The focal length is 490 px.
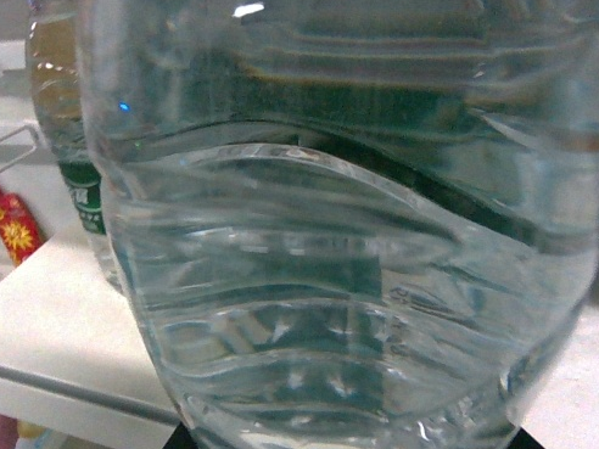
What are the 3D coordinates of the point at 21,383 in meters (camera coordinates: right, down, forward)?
(-0.182, 0.104, 0.309)

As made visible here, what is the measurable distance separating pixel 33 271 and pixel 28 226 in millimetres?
378

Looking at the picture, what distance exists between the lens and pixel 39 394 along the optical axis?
0.301 meters

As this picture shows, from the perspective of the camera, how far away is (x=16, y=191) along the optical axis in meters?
0.716

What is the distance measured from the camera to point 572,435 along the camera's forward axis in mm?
242

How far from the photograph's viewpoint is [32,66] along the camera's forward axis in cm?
27.3

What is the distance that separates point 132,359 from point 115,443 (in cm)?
5.6

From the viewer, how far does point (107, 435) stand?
0.276 meters

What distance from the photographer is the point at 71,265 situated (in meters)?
0.412

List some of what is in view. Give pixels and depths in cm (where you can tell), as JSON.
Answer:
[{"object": "white shelf", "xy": [28, 316], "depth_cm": 36.2}, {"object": "water bottle", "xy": [357, 254]}]

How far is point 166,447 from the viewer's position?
8.4 cm

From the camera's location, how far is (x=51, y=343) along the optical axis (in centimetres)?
33.5

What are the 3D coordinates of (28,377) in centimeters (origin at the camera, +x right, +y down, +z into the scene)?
(-17.9, 10.2, 31.3)

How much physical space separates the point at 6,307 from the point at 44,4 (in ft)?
0.769

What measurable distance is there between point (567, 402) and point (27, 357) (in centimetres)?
33.4
